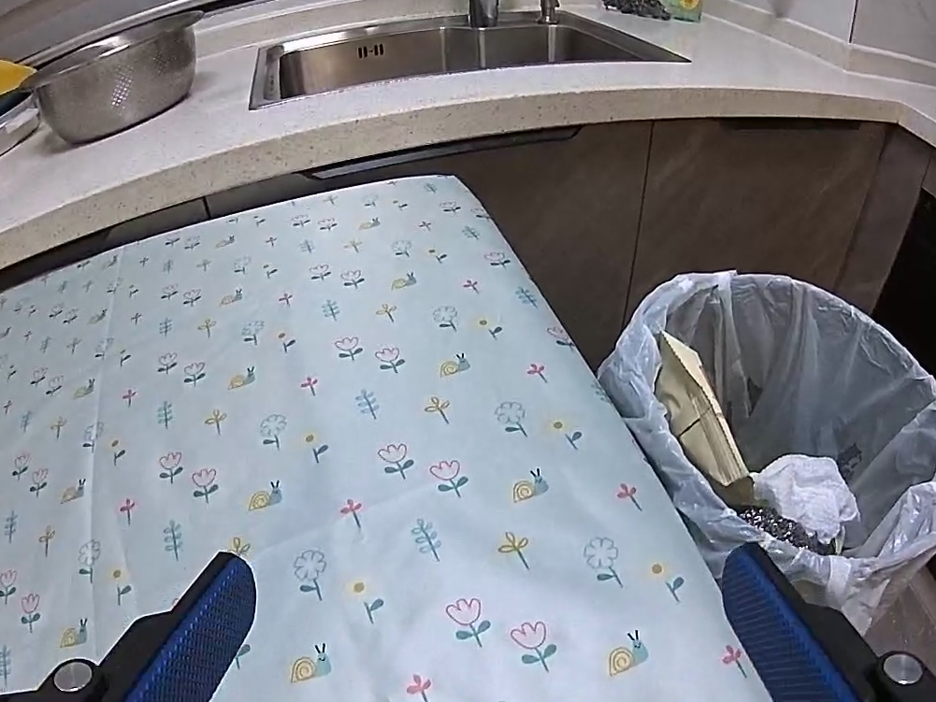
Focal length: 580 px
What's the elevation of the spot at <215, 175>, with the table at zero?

It's 4.5 centimetres up.

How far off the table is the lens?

It's 24.1 centimetres up.

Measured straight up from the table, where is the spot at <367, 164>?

Its height is 1.6 centimetres.

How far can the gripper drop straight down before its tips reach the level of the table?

I'd estimate 12.4 centimetres.

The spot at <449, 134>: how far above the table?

Its height is 3.1 centimetres.

